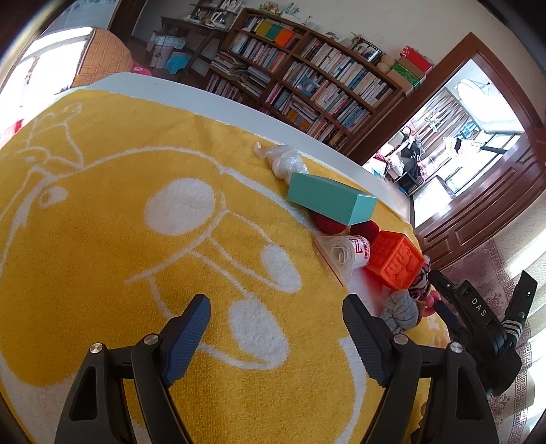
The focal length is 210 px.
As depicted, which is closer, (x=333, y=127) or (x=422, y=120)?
(x=333, y=127)

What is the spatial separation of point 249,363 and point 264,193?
0.173 meters

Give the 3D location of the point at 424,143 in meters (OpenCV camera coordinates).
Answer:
(3.349, -2.195, 3.502)

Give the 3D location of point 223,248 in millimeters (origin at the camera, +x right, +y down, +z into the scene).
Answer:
(-43, 6, 164)

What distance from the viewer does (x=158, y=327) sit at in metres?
0.105

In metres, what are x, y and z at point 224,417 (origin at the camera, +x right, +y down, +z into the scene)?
(-0.031, 0.107, 0.090)

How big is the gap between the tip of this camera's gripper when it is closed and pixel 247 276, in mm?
38

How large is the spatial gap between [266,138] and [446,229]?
1447 mm

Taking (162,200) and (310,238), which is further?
(310,238)

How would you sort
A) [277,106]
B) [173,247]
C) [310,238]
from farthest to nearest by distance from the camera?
1. [277,106]
2. [310,238]
3. [173,247]

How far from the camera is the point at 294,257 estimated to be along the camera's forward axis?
19.9 cm

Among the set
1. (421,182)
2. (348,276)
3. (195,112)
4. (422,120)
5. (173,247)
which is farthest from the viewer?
(421,182)

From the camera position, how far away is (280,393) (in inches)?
4.59

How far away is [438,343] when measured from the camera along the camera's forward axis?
0.846 ft

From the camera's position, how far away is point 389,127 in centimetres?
122.2

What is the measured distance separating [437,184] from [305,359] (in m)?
4.702

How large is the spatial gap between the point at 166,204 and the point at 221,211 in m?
0.051

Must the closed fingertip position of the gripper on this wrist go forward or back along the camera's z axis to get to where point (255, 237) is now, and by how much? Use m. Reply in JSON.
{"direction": "forward", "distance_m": 0.058}

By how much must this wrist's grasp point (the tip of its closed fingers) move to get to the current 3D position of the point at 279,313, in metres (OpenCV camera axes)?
(0.003, 0.022, 0.026)

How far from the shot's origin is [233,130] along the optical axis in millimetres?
282

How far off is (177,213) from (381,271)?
0.207 metres

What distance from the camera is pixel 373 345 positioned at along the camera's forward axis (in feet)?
0.235

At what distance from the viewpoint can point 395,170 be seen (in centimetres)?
349.5

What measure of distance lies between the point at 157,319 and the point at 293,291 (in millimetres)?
111

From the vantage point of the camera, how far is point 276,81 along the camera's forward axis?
1.333 metres

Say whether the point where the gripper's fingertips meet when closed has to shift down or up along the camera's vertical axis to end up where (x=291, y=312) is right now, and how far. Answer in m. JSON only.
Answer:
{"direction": "down", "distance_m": 0.024}

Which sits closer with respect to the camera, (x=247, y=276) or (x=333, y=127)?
(x=247, y=276)
